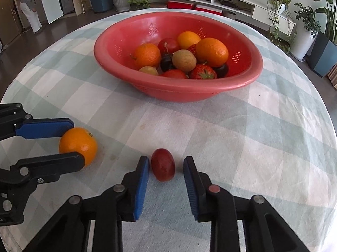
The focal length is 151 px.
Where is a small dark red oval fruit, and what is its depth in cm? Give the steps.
Position in the image: (163, 164)
Endpoints: (151, 166), (175, 163)
Size in the image = sqrt((175 - 151)^2 + (166 - 163)^2) = 24 px
True size: about 2.0 cm
Distance = focal length * true size / size in the image = 151 * 2.0 / 24 = 12.6 cm
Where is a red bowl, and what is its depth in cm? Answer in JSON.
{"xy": [96, 53], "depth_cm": 12.7}
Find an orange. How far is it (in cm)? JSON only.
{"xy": [76, 143], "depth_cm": 10.2}
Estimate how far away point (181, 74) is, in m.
0.15
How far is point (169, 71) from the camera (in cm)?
15.2
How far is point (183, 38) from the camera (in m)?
0.20
